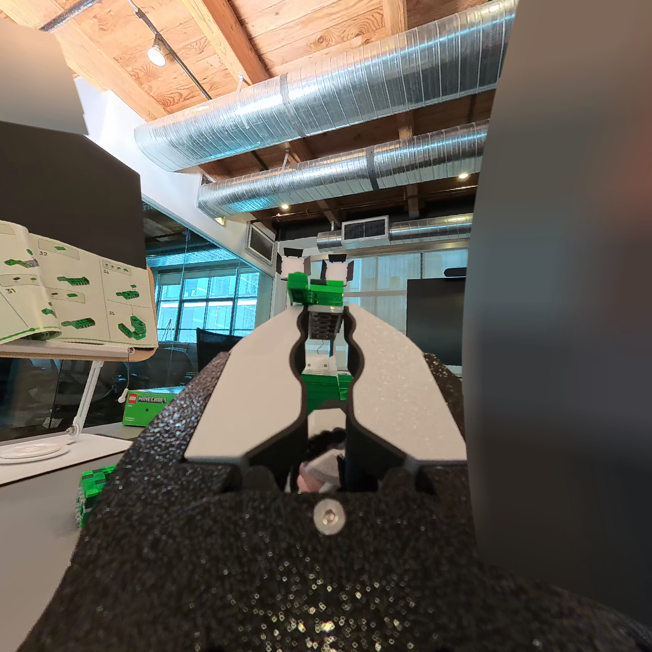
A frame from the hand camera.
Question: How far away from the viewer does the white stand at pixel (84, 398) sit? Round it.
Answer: roughly 19 in

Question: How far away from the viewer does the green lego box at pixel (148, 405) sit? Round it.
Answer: roughly 24 in

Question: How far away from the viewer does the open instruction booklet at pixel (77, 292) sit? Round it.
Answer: roughly 18 in

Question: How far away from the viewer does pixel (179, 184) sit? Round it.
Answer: roughly 123 in

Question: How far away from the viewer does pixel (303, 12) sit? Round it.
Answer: roughly 82 in

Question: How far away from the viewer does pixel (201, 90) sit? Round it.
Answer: roughly 103 in

